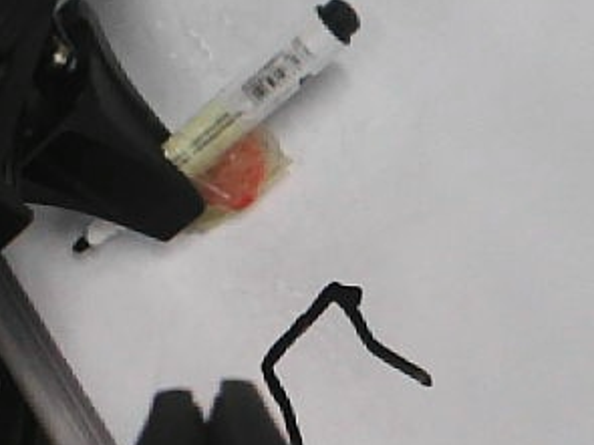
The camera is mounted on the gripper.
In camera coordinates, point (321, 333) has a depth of 32.3 centimeters.
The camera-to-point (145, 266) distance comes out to 35.3 centimeters.
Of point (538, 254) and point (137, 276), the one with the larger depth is point (137, 276).
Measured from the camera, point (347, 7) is 32.4 centimeters away.
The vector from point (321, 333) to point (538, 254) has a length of 7.2 centimeters.
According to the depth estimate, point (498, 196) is 31.0 centimeters from the camera.
